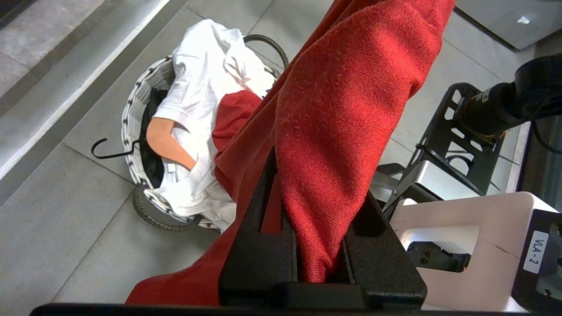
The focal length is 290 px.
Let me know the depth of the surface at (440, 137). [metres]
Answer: Estimated at 0.583 m.
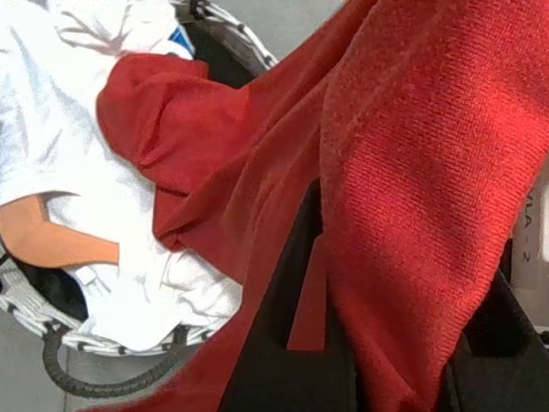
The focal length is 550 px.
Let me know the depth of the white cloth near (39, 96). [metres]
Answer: Estimated at 0.568 m.
